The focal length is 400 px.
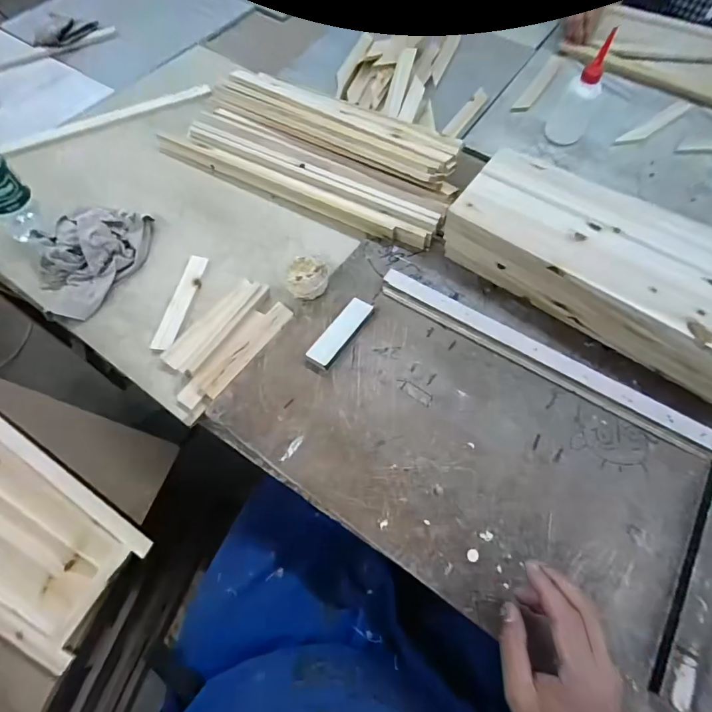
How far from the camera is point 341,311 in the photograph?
0.543m

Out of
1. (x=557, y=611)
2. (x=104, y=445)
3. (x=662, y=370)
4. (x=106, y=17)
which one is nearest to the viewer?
(x=557, y=611)

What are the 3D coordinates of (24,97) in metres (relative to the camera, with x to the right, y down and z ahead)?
(-0.624, -0.487, 0.754)

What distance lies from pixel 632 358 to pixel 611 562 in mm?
251

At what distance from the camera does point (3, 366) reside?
1.197m

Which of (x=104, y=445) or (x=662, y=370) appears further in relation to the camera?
(x=104, y=445)

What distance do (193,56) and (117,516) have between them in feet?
2.851

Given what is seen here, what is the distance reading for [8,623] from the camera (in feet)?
2.049

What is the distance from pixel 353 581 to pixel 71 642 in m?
0.469

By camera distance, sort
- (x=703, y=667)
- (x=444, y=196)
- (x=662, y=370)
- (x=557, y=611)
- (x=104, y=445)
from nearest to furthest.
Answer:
(x=557, y=611) → (x=703, y=667) → (x=662, y=370) → (x=444, y=196) → (x=104, y=445)

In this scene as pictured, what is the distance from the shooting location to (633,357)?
20.32 inches

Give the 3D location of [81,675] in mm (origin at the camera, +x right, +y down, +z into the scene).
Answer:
(-471, 548, 686)

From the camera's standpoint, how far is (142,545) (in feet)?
2.167

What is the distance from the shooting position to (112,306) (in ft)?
1.849

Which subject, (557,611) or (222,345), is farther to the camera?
(222,345)

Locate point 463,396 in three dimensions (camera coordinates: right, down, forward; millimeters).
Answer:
(135, 51, 504)

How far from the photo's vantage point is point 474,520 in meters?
0.442

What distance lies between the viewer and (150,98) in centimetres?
74.4

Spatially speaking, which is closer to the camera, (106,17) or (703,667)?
(703,667)

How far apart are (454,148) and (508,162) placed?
0.285ft

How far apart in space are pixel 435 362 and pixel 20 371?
1303 mm

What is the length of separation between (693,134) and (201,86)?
911 millimetres

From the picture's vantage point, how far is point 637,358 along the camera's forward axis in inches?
20.29
